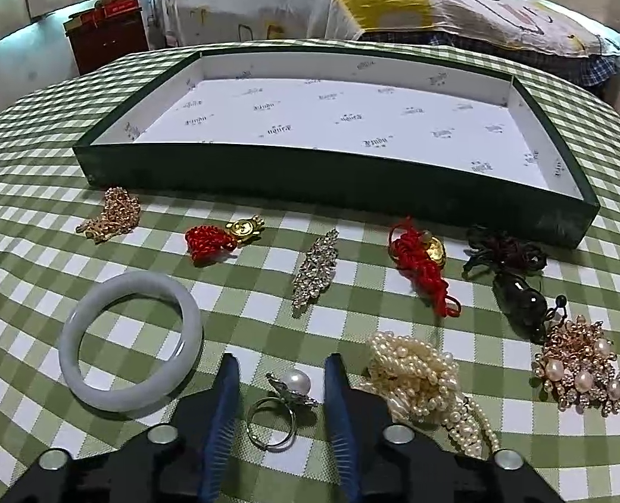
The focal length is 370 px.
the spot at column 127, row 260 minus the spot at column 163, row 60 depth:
-28 centimeters
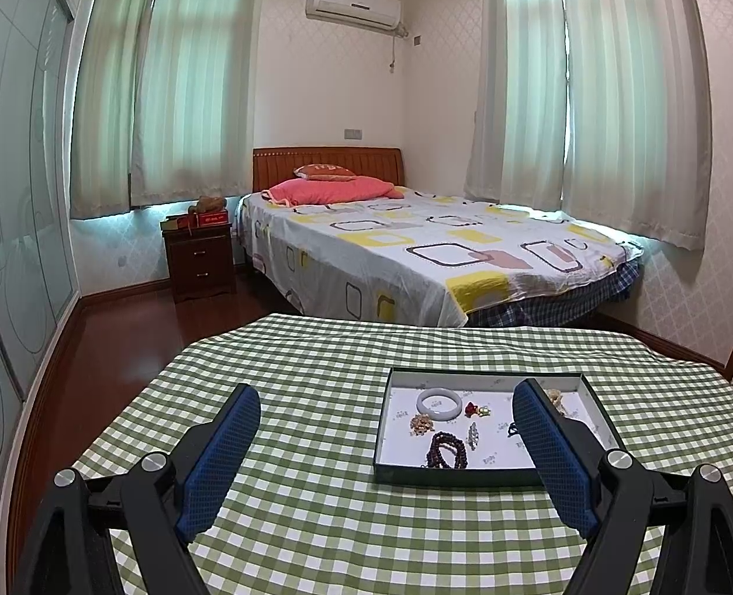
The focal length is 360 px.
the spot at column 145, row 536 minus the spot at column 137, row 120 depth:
-177 centimeters
